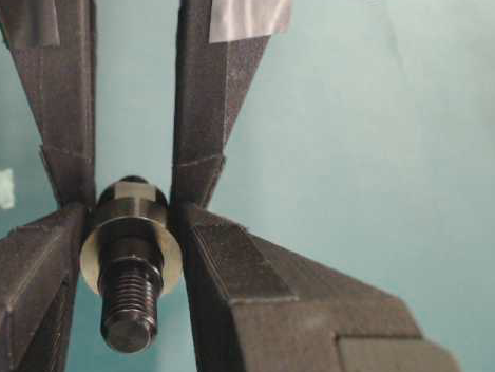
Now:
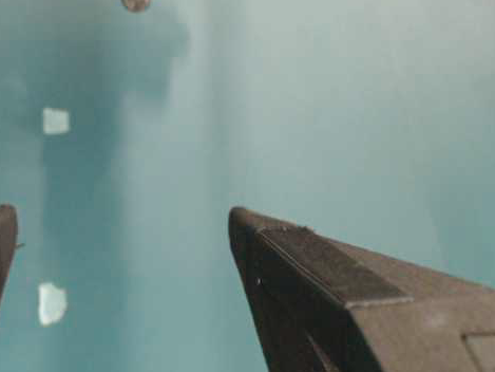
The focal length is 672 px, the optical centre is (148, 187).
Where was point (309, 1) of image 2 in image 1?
[361, 231]
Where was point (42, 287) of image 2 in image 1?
out of view
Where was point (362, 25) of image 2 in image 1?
[433, 271]
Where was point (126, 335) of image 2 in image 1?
out of view
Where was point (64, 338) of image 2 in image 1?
out of view
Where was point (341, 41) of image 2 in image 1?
[407, 295]
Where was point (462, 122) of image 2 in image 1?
out of view
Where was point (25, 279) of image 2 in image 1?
out of view
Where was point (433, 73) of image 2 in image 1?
out of view
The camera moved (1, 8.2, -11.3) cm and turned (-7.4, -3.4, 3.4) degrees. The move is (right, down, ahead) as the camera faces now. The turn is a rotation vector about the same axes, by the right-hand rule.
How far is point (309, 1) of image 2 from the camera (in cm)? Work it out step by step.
Same point in image 1: (361, 231)
Lens distortion: small
Corrected for the turn = (361, 231) rotated by (7.4, 3.4, -3.4) degrees = (406, 130)
Shift in y = 130 - 1 = 129 px
Pixels from centre = 130 - 187 = -57 px
Depth = (focal length * move down - pixels from centre * move ahead) / shift = (672 * 8.2 - (-57) * (-11.3)) / 129 = (5510.4 - 644.1) / 129 = 4866.3 / 129 = 37.7 cm
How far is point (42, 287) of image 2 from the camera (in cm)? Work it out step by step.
Same point in image 1: out of view, so can't triangulate
Depth ~ 29.5 cm
